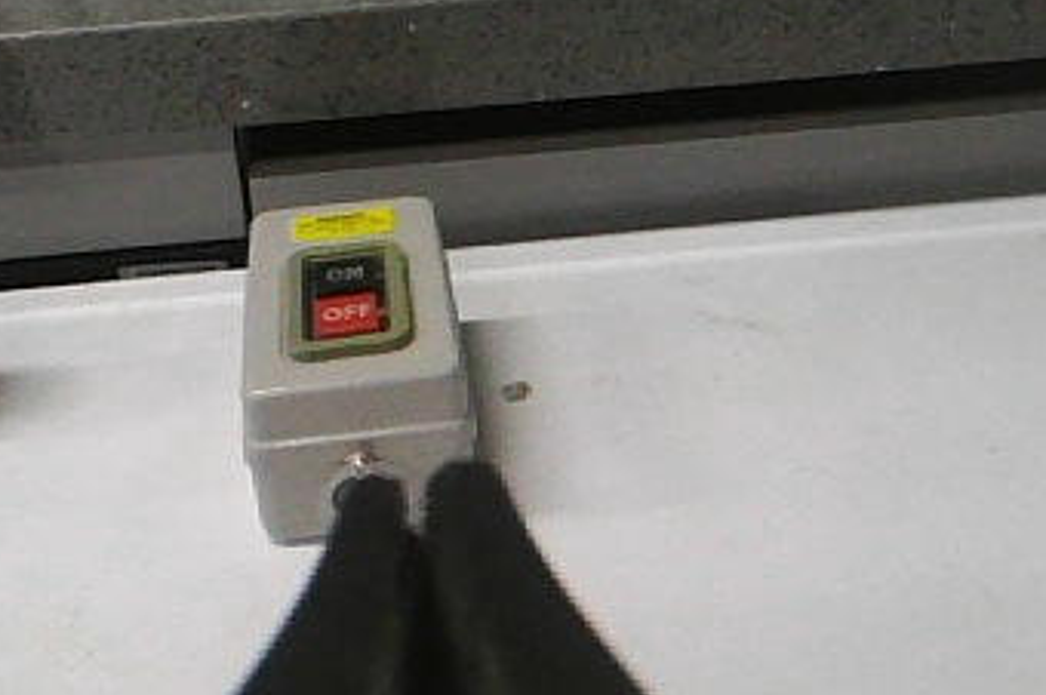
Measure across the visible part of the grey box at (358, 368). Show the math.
Real size ≈ 5.7 cm
Opposite edges: (244, 382), (464, 356)
Apparent size = √((464 − 244)² + (382 − 356)²) = 222 px
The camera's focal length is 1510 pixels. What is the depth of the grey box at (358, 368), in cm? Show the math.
Distance from the camera = focal length × real size ÷ apparent size = 1510 × 5.7 ÷ 222 = 38.8 cm
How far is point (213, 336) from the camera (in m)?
0.501
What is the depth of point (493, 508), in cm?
10.5
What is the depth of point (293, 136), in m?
0.535
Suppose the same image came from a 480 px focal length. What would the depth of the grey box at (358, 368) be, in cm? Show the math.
Distance from the camera = focal length × real size ÷ apparent size = 480 × 5.7 ÷ 222 = 12.3 cm
